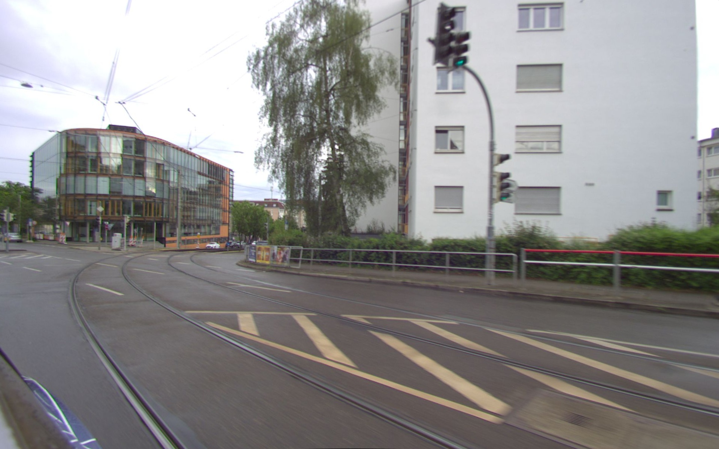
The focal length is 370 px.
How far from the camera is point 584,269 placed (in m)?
10.7

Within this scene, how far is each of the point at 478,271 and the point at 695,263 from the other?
19.4 feet

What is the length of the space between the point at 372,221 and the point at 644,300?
98.4 feet

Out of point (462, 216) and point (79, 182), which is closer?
point (462, 216)

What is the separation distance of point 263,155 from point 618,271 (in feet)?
59.6

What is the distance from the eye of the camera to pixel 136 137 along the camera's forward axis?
5917cm

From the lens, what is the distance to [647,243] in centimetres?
989

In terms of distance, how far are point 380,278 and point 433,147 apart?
7823 millimetres

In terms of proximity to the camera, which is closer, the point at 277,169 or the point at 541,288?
the point at 541,288

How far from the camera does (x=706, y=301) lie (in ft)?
25.0

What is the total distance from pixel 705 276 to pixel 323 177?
16.8m

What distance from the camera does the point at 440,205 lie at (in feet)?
57.8

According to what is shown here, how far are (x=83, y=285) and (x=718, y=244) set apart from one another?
15.9 meters

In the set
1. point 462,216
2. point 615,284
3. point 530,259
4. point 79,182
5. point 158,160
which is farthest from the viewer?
point 158,160

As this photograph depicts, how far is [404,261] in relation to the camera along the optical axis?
1523 cm

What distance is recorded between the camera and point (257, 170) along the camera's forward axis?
72.9ft

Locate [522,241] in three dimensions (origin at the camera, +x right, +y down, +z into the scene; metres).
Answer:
(5.52, 0.58, 12.24)

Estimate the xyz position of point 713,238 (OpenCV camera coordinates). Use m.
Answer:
(8.56, 0.36, 8.91)

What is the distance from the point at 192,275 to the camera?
1275cm

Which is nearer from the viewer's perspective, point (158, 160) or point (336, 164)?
point (336, 164)

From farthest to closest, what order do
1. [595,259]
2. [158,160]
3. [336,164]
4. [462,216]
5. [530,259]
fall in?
[158,160], [336,164], [462,216], [530,259], [595,259]

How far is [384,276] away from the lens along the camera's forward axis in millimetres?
12339

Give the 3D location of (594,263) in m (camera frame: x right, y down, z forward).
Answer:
(6.88, 1.13, 10.69)
